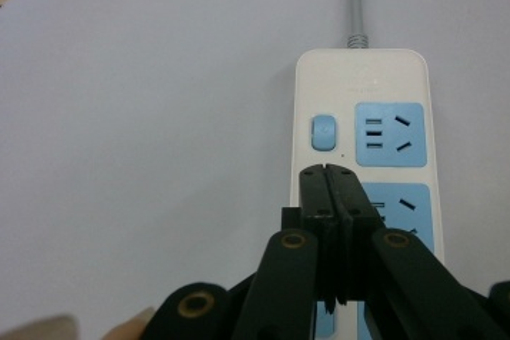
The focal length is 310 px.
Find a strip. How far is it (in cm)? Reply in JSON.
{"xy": [362, 76], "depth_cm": 16.5}
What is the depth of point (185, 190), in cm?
18.3
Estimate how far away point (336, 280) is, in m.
0.079
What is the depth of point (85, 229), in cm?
18.0
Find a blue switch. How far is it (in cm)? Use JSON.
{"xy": [323, 132], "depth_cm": 15.7}
